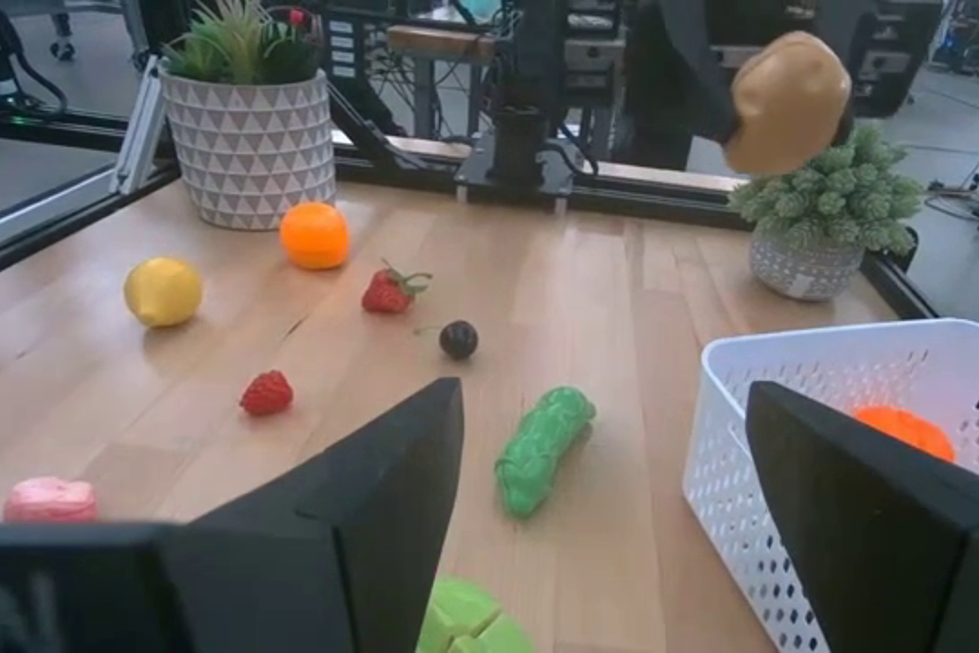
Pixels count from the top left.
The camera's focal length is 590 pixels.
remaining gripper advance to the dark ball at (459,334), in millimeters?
265 mm
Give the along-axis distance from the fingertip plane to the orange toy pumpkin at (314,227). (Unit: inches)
14.1 in
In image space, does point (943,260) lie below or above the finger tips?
Above
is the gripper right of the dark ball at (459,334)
Yes
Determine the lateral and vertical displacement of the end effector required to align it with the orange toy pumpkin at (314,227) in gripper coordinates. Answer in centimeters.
19.3 cm left, 3.6 cm down
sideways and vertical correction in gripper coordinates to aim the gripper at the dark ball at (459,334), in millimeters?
69 mm left, 88 mm down
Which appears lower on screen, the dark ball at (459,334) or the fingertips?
The fingertips
